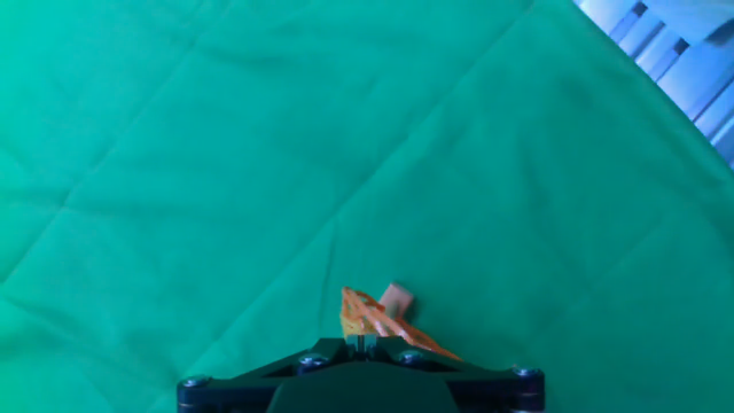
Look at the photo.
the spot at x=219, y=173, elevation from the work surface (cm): 0.0
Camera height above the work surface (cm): 41.3
